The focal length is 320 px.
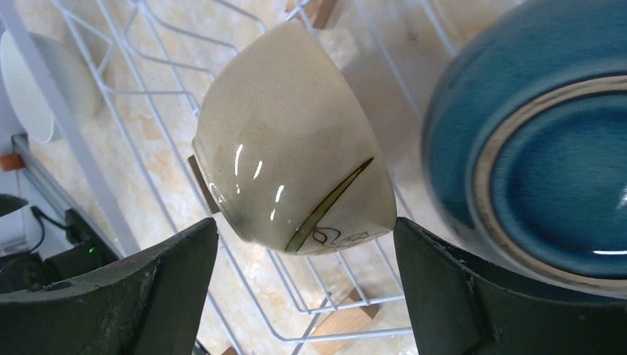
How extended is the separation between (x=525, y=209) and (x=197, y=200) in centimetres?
30.9

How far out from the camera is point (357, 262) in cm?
25.0

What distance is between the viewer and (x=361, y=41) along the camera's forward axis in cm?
20.0

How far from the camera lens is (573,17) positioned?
8.5 cm

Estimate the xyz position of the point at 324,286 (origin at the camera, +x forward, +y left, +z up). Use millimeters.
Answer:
(276, -10, -92)

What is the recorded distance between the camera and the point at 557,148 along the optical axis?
87 millimetres

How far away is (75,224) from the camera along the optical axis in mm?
527

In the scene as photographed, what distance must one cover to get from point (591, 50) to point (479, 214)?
5.3cm

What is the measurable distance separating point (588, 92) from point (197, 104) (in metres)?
0.28

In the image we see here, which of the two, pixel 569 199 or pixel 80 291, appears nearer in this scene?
pixel 80 291

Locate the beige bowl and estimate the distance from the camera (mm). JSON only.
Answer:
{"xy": [288, 170], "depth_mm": 113}

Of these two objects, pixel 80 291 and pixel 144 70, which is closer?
pixel 80 291

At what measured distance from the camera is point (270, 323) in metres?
0.33

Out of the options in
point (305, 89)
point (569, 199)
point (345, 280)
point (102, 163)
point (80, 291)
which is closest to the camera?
point (80, 291)

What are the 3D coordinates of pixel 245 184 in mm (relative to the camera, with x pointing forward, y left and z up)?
(120, 25, -2)

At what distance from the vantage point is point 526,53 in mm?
89

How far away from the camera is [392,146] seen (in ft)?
0.68

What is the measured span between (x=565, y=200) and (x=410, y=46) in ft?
0.42

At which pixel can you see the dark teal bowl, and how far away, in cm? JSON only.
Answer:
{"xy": [532, 148], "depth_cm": 9.0}
